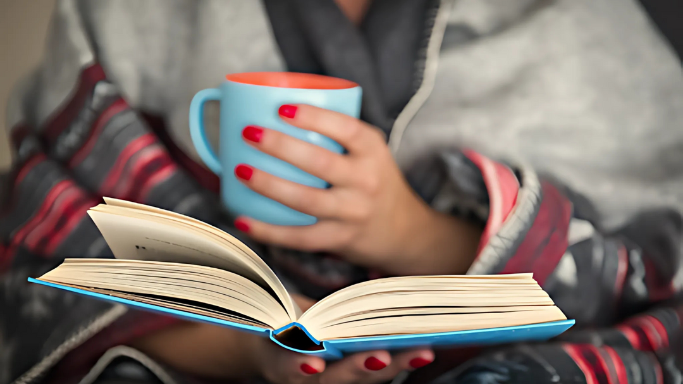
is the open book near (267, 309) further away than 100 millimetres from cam yes
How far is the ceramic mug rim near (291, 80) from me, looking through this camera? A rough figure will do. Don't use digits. five hundred three millimetres
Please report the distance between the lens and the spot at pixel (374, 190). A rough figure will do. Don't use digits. four hundred thirty-seven millimetres
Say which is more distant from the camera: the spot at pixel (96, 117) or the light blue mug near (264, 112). the spot at pixel (96, 117)
